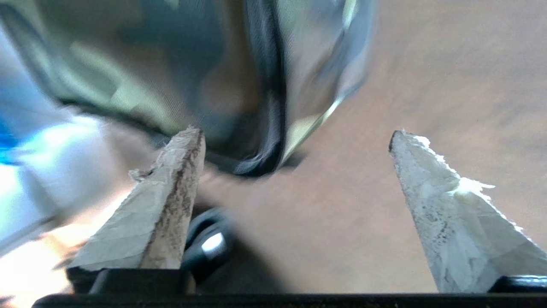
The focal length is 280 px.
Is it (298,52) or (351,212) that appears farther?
(351,212)

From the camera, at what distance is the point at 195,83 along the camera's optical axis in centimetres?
20.4

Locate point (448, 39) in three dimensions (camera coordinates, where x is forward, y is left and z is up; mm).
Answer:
(239, -153, 103)

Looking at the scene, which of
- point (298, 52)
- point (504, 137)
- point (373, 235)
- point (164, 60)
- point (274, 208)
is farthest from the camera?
point (274, 208)

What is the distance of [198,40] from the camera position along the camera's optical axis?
0.182 m

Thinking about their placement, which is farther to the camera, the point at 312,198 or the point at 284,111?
the point at 312,198

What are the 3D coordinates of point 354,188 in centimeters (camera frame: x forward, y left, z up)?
(37.2, -10.8, -4.3)

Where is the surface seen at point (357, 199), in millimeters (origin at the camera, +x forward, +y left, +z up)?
(379, -115, -60)

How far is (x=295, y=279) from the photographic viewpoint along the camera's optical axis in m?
0.575

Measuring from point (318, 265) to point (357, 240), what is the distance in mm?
122

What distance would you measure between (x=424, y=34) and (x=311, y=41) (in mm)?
139

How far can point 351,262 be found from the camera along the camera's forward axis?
0.448m

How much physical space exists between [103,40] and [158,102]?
67 mm

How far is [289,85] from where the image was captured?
0.171 m

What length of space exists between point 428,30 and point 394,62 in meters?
0.039

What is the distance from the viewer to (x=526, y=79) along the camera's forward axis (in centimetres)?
22.2

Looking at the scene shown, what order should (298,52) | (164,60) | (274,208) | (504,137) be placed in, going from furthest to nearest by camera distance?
1. (274,208)
2. (504,137)
3. (164,60)
4. (298,52)

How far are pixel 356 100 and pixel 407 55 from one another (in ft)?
0.229

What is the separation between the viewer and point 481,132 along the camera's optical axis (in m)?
0.258

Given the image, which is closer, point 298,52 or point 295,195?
point 298,52

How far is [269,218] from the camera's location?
0.518 m

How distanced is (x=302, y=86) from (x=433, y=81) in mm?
155

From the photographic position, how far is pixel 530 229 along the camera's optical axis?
0.894 ft
